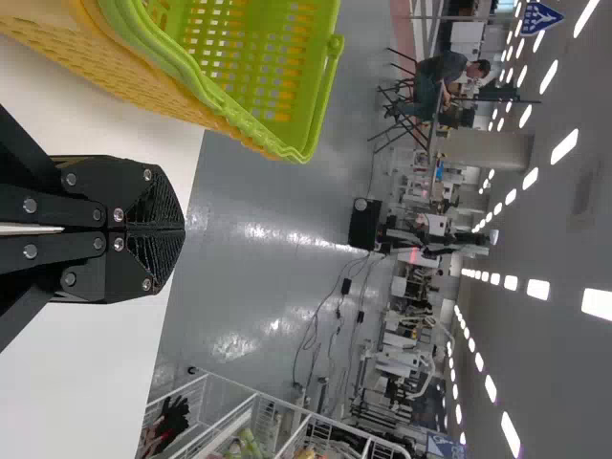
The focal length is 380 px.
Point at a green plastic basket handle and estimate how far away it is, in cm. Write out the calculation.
Position in the image: (337, 40)
Endpoints: (307, 160), (338, 34)
Size in the image = √((338 - 307)² + (160 - 34)²) = 130 px
Actual size ≈ 13.9 cm
Depth = focal length × actual size / size in the image = 380 × 13.9 / 130 = 40.6 cm
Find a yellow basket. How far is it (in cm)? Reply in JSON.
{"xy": [58, 29], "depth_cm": 22.9}
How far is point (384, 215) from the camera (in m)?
4.716
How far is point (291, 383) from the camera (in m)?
3.468
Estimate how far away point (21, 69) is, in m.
0.318
